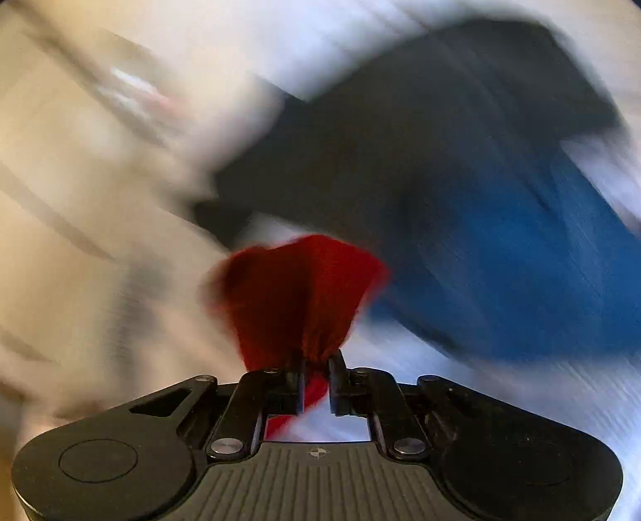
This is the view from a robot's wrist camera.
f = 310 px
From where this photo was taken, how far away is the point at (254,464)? Roughly 5.0 centimeters.
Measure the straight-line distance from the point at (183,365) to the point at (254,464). Roughly 41.0 centimeters.
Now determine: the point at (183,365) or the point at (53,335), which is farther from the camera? The point at (53,335).
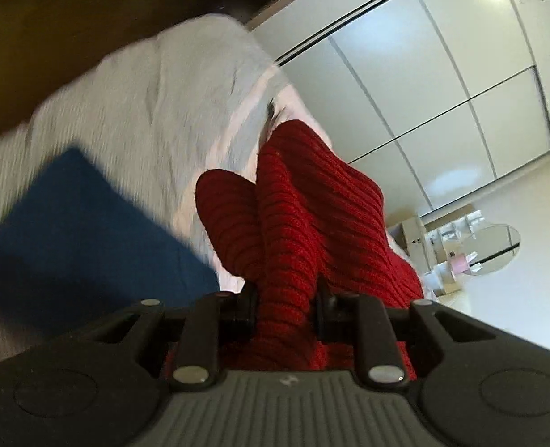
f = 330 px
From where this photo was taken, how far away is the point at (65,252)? Roughly 30.1 centimeters.
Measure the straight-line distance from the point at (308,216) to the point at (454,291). Roughly 215.3 centimeters.
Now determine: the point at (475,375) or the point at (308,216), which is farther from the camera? The point at (308,216).
